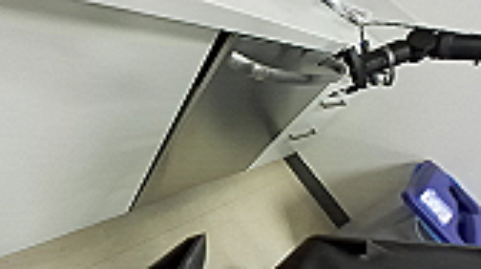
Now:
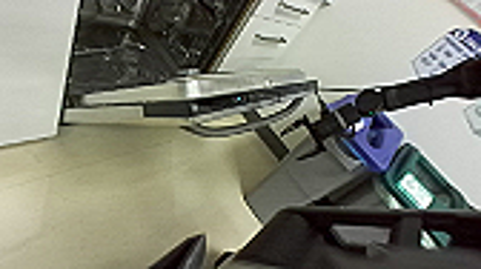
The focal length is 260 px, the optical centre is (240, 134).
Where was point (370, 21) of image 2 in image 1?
hidden
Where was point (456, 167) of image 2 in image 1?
out of view
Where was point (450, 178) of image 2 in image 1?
out of view
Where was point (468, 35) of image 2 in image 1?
out of view
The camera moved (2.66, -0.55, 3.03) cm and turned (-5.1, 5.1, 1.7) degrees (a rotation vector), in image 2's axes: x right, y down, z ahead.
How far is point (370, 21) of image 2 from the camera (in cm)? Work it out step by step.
Match in image 1: hidden, so can't triangulate
Depth ≈ 121.8 cm
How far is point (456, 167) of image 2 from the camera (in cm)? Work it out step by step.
Match in image 1: out of view, so can't triangulate
Depth ≈ 118.7 cm
